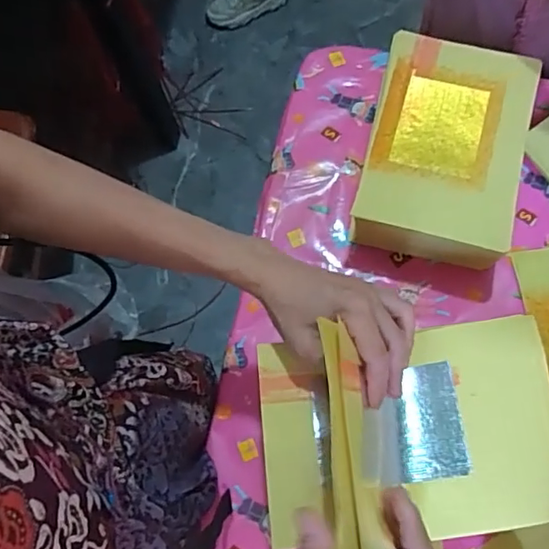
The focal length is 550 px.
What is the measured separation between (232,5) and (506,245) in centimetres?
137.8

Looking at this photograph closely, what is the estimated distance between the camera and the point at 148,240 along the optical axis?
0.409m

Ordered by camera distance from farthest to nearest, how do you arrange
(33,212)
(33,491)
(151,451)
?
1. (151,451)
2. (33,212)
3. (33,491)

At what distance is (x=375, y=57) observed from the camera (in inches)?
28.14

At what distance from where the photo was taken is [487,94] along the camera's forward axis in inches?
23.63

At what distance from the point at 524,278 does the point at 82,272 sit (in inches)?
24.12

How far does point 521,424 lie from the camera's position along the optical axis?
0.405 meters

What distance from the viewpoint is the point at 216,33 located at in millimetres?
1688

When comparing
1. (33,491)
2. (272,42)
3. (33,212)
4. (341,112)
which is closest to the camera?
(33,491)

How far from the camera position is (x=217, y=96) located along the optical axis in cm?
164.8

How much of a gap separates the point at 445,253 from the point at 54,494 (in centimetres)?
48.4

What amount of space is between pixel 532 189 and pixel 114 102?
123.0 cm

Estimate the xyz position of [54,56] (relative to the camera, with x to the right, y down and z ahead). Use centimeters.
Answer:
(-55.8, -55.4, 149.1)

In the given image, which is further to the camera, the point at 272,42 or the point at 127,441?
the point at 272,42

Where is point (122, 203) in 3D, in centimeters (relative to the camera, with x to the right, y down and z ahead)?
(-10.8, -5.0, 40.7)

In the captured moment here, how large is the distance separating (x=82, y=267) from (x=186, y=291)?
2.095 ft

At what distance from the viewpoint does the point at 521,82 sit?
595 millimetres

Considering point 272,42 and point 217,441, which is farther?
point 272,42

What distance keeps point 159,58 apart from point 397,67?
3.501 ft

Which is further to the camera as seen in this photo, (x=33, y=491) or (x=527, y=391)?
(x=527, y=391)

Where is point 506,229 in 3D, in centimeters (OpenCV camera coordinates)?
(23.7, -4.6, 55.0)

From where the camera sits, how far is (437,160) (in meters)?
0.589

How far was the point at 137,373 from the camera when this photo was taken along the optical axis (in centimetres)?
47.4
